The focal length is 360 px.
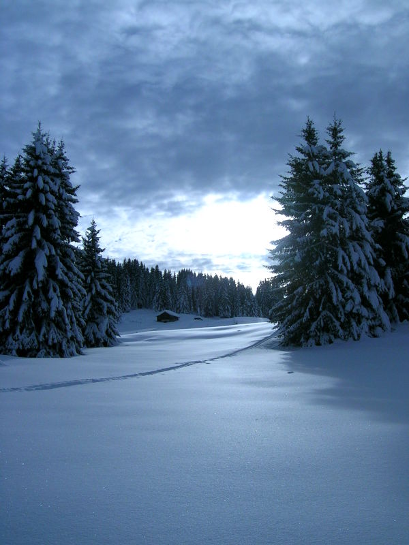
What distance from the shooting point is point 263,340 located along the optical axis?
2412 centimetres

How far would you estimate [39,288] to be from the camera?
1767cm

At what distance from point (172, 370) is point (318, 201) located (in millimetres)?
12688

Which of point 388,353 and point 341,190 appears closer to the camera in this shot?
point 388,353

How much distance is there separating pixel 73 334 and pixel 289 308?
11.5 m

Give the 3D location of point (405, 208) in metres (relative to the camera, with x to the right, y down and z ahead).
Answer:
(11.75, -3.73, 20.91)

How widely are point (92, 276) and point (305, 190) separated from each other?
1637 centimetres

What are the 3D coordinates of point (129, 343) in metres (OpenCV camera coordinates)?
(-6.55, 6.19, 31.33)

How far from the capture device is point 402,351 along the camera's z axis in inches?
556

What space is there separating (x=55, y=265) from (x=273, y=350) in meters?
12.0

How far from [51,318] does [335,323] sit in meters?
14.1

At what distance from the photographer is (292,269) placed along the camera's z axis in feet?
62.2

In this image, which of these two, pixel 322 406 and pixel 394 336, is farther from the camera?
pixel 394 336

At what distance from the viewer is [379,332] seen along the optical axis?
59.0 ft

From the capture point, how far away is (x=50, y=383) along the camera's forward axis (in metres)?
7.71

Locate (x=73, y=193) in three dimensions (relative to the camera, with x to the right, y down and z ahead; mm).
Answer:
(-7460, -4476, 20312)

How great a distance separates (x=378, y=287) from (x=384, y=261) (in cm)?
202

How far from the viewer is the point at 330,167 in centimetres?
1856

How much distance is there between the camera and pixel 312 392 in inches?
283

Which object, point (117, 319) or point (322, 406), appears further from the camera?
point (117, 319)

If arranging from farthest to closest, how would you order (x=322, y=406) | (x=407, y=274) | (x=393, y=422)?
(x=407, y=274) → (x=322, y=406) → (x=393, y=422)

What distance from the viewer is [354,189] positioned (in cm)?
1834

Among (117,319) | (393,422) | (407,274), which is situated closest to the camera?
(393,422)
